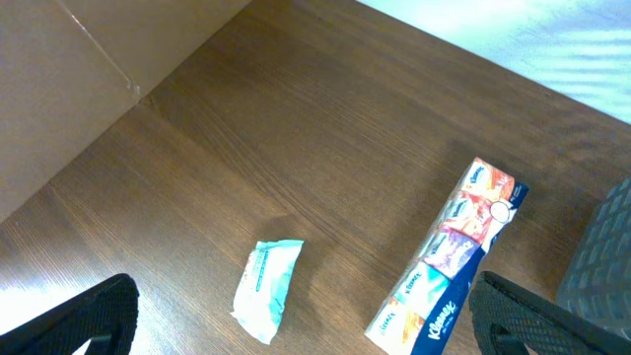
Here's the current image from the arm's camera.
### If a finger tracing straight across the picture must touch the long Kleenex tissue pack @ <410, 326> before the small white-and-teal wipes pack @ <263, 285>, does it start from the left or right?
right

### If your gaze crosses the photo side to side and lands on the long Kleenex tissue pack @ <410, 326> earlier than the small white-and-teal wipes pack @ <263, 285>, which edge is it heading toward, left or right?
left

